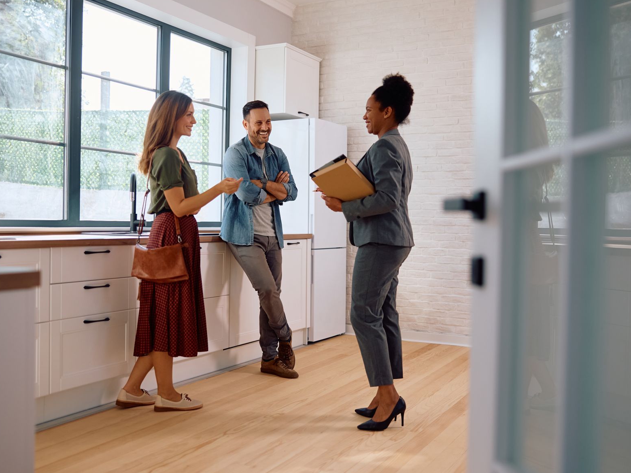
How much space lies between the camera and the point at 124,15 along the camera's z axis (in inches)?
155

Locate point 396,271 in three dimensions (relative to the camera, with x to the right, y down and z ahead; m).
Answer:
(0.36, 0.16, 2.59)

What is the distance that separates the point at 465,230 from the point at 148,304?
9.20 ft

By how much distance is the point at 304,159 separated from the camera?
15.0 feet

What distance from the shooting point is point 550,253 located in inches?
28.4

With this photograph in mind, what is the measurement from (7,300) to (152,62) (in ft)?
11.2

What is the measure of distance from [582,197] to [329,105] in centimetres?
472

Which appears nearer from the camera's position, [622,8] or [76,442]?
[622,8]

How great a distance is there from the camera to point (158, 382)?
2.78 metres

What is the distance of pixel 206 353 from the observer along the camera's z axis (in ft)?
11.3

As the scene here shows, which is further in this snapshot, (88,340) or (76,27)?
(76,27)

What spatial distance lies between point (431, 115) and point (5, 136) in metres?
3.12

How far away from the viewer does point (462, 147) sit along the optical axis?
15.3 feet

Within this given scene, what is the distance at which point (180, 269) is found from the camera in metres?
2.66

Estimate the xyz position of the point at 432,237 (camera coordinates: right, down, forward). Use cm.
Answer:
(96, 1, 477)

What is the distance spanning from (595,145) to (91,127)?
11.9ft

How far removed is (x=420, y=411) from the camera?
289cm

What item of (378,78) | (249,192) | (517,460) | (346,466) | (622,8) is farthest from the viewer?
(378,78)

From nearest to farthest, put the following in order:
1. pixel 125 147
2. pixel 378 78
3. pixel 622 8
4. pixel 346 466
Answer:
pixel 622 8 → pixel 346 466 → pixel 125 147 → pixel 378 78

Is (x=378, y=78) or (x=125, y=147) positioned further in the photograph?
(x=378, y=78)

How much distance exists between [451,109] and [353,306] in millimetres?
2682

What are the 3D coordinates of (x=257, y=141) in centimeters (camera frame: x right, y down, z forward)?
(-34, -57, 345)

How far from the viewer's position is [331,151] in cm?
477
